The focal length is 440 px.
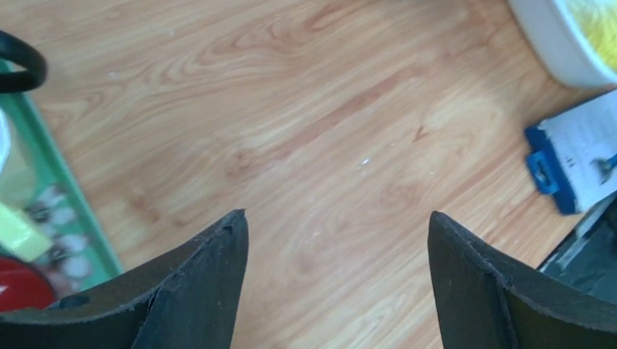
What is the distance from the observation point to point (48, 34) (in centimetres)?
37.2

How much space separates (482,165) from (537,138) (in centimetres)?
8.0

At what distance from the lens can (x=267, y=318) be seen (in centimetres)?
37.8

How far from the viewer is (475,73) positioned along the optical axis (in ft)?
1.662

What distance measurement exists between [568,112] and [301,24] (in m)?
0.332

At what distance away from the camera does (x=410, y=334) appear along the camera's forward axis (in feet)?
1.362

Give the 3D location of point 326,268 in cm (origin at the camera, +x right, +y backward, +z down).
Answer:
(1.7, -40.3, 8.6)

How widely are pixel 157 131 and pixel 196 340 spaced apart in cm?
31.2

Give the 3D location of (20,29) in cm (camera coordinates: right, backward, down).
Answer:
(-23.3, -36.6, -11.8)

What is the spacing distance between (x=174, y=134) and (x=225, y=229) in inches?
11.19

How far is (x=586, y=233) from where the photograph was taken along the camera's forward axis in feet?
1.669

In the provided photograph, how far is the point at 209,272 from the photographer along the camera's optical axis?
106 millimetres

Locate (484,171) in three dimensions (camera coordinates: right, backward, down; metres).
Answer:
(0.201, -0.481, -0.003)

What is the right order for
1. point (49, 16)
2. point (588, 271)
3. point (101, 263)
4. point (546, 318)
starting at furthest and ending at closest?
point (588, 271) → point (49, 16) → point (101, 263) → point (546, 318)

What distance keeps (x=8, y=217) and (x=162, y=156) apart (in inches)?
5.65

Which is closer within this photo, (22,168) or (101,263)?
(22,168)

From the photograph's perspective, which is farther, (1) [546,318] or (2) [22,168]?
(2) [22,168]

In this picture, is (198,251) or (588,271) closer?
(198,251)

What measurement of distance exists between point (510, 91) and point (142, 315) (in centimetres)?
54.1

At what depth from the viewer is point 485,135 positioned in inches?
19.40

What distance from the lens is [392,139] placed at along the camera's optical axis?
0.453 metres

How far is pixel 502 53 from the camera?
528 mm

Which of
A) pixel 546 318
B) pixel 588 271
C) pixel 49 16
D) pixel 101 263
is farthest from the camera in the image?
pixel 588 271
